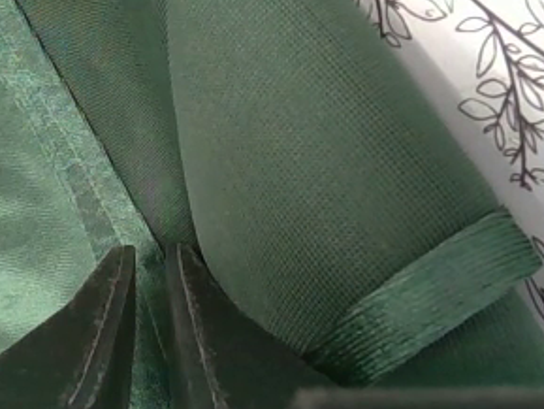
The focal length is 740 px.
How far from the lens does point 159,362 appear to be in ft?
0.463

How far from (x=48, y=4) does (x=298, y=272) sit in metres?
0.083

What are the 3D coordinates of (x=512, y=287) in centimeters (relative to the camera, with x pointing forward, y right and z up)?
(10.0, 3.0, -1.0)

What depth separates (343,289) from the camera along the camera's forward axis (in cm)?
10.6

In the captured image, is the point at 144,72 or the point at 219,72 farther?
the point at 144,72

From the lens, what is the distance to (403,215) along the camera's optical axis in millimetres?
101

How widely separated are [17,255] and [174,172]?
0.074m

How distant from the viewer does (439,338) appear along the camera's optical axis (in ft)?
0.332

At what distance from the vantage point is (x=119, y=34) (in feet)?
0.453

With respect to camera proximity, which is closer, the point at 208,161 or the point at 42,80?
the point at 208,161

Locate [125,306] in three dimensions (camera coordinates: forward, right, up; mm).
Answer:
(112, -22, -16)

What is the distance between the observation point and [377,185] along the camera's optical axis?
102 millimetres

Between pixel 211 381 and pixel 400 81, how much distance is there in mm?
47

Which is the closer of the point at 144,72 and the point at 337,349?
the point at 337,349

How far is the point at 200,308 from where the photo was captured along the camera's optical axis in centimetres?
10.9

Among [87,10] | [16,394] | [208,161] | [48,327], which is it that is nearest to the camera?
[16,394]

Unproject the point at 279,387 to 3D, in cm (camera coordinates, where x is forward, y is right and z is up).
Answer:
(8.1, 0.1, -2.0)

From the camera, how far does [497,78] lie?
0.324 ft

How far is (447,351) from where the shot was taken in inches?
4.02

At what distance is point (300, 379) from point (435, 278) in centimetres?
2.4

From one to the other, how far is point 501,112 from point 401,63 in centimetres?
1.5

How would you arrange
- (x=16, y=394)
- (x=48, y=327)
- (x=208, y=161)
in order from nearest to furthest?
(x=16, y=394)
(x=48, y=327)
(x=208, y=161)
